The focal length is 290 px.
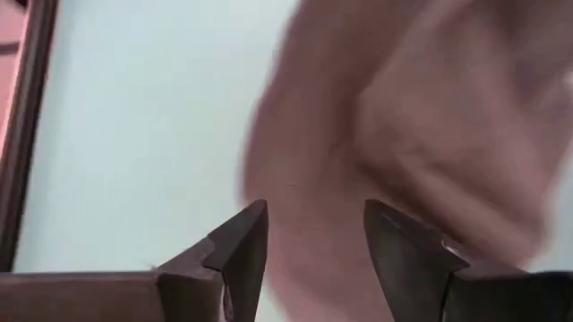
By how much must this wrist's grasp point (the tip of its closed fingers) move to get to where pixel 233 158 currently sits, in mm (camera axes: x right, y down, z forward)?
(-69, -24, 196)

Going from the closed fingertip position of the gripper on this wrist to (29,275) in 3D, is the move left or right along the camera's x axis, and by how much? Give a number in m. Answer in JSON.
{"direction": "left", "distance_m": 0.043}

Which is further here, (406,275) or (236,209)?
(236,209)

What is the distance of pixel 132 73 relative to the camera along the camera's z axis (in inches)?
13.70

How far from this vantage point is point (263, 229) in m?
0.094

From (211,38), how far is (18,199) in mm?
283

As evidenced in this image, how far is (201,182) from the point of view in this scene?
0.300 meters

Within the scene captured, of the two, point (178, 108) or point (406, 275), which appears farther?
point (178, 108)

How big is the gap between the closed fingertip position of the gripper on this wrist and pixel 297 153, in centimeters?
7.4

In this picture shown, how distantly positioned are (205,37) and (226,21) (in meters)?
0.034

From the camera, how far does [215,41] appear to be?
0.352m

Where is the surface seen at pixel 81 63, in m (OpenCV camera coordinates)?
(-0.262, -0.127, 0.361)

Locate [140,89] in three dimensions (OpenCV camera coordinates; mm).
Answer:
(-176, -88, 340)

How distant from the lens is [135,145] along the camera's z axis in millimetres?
319

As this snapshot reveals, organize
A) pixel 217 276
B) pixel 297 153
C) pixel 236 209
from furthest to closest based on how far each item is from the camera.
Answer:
1. pixel 236 209
2. pixel 297 153
3. pixel 217 276

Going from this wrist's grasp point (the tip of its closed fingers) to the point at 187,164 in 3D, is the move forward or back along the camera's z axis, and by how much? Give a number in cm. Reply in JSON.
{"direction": "forward", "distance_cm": 19.8}

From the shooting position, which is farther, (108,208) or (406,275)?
(108,208)

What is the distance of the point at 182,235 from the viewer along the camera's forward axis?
11.26 inches

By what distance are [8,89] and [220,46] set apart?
0.858 feet

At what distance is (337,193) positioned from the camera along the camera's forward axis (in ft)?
0.612

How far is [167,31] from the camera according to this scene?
14.29 inches

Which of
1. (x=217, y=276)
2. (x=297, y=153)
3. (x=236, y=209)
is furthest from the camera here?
(x=236, y=209)

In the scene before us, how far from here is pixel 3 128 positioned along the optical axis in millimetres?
335

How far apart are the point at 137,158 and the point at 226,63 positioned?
0.148m

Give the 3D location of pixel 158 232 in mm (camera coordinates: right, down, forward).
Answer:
(-131, 68, 289)

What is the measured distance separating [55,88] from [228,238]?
408mm

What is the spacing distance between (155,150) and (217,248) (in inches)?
11.05
